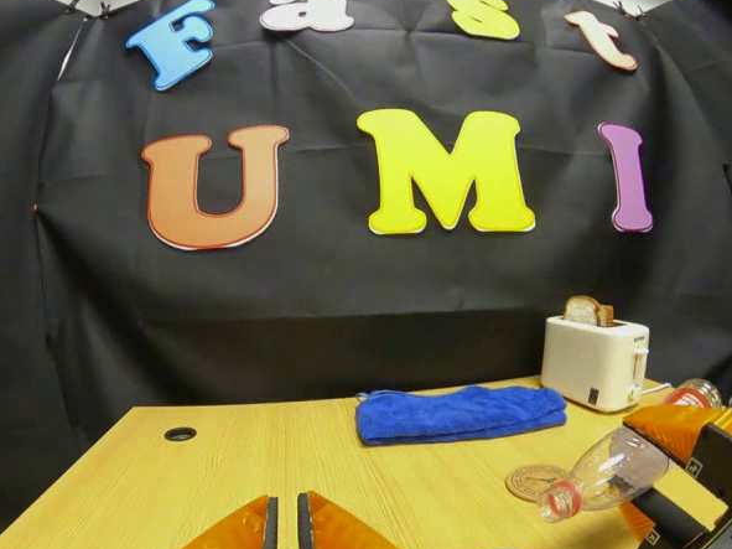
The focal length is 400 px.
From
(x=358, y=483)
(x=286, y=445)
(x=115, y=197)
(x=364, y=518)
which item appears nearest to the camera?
(x=364, y=518)

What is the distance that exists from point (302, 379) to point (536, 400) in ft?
1.465

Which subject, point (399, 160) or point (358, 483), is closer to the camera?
point (358, 483)

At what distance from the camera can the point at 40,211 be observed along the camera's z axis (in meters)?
0.645

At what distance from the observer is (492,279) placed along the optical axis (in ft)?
2.567

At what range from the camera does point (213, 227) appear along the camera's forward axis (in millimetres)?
738

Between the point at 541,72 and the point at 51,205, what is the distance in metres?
1.210

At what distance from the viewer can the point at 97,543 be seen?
8.75 inches

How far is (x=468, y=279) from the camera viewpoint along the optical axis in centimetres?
77.9

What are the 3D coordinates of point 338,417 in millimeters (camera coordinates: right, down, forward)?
(-41, 274, 634)

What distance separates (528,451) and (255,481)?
1.242 ft

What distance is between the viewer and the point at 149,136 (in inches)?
29.32

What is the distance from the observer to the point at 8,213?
0.555 meters

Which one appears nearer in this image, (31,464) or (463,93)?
(31,464)

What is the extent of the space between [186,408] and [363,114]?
76.5 centimetres

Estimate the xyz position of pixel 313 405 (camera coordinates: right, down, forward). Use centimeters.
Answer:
(-9.1, 27.4, 68.8)

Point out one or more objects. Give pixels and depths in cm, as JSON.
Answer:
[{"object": "wooden table", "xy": [98, 527], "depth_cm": 24.9}]

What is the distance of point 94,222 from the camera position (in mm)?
683
